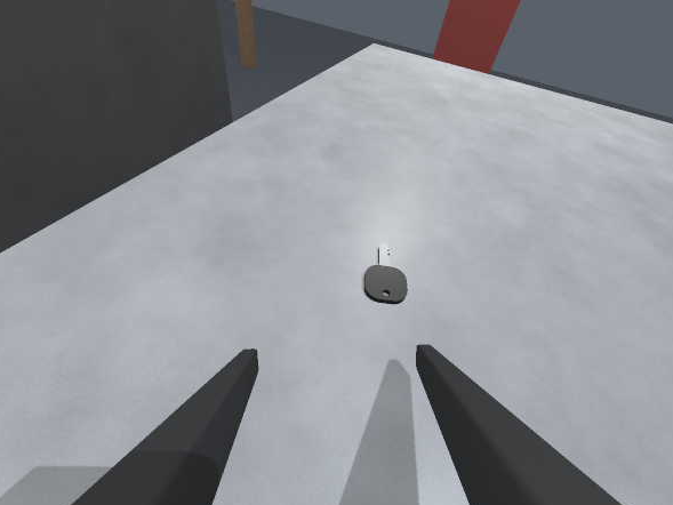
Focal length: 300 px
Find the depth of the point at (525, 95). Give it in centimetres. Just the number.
43.7
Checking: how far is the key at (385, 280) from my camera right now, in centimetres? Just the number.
16.7
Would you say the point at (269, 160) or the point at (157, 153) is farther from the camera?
point at (157, 153)
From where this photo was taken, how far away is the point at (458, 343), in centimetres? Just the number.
14.9
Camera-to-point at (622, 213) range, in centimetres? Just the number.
25.1
